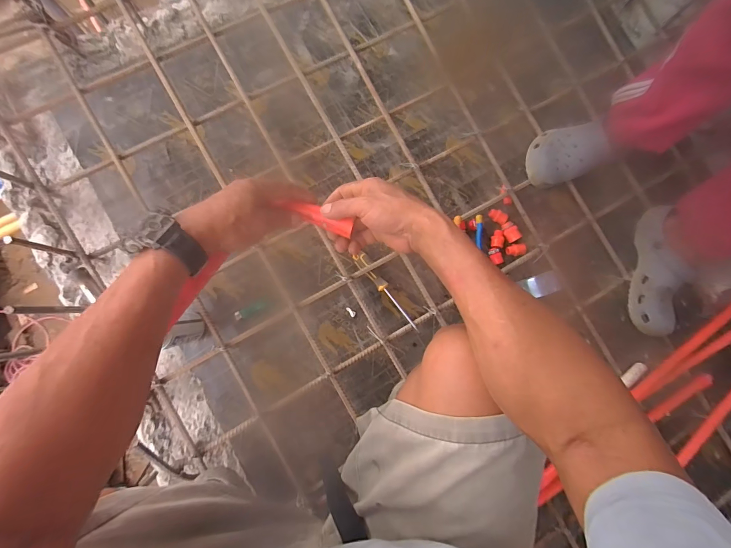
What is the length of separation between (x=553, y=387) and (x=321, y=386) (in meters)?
0.58

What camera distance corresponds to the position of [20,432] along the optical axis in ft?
0.69

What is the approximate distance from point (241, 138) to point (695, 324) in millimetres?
1203

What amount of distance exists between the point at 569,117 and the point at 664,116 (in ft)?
0.80

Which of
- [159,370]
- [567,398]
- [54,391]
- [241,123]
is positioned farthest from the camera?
[241,123]

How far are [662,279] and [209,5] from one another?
1.24m

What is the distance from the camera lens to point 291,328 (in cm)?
76.3

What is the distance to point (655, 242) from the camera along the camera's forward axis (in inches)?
29.12

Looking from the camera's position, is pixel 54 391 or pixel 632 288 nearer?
pixel 54 391

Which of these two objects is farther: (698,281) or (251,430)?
(698,281)

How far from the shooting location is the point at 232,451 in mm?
723

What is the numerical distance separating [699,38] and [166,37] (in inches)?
41.61

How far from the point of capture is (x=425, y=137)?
82.4 centimetres

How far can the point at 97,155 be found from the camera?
2.502 feet

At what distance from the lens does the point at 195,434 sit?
28.16 inches

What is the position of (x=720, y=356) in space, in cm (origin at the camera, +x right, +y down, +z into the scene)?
(81.2, 18.8, 76.3)

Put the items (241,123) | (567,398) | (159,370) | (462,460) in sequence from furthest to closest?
(241,123) > (159,370) > (462,460) > (567,398)

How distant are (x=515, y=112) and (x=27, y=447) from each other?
97.9cm

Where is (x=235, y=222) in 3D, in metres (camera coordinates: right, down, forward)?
(-0.132, -0.053, 0.340)

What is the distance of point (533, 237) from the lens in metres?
0.81

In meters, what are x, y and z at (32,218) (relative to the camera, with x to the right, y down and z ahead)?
(-0.708, -0.118, 0.709)

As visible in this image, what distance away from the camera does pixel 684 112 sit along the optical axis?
0.61m
